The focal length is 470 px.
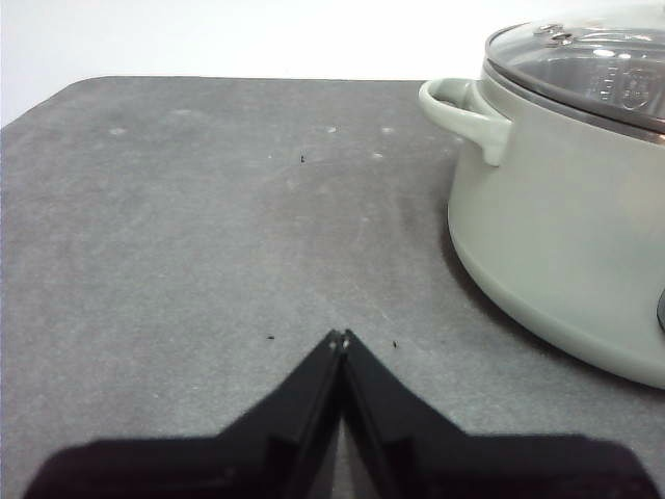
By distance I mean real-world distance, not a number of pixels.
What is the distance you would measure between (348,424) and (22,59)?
0.832 m

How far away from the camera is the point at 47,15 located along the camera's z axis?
2.204 ft

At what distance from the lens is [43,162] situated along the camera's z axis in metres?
0.461

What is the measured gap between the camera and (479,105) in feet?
0.839

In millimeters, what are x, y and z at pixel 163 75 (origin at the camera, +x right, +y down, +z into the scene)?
(-266, -263, 714)

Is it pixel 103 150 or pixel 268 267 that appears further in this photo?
pixel 103 150

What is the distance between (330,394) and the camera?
0.106 m

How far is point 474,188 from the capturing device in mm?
270

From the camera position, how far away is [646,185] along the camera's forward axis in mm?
186

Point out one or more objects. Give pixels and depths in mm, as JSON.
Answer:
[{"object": "pot", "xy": [562, 238], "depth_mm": 220}]

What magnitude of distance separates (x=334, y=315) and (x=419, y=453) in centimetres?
23.6

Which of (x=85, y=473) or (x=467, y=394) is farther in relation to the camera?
(x=467, y=394)

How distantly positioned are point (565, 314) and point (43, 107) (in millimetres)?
636

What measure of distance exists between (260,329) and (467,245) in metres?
0.134

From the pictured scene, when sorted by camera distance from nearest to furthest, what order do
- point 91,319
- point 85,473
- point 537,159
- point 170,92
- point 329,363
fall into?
1. point 85,473
2. point 329,363
3. point 537,159
4. point 91,319
5. point 170,92

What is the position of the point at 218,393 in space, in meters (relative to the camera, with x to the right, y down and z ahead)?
(-0.063, 0.074, 0.243)

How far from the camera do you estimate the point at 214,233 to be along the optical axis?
36.2 cm

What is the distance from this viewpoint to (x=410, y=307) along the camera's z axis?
0.297 meters
